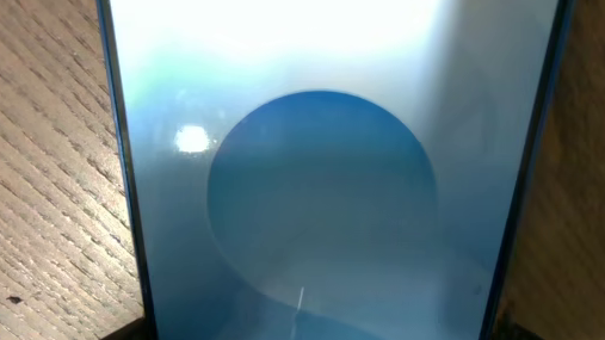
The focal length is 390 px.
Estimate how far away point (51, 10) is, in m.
0.071
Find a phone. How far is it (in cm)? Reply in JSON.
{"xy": [329, 112], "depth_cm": 7.4}
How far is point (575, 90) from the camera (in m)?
0.075
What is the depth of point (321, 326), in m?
0.088
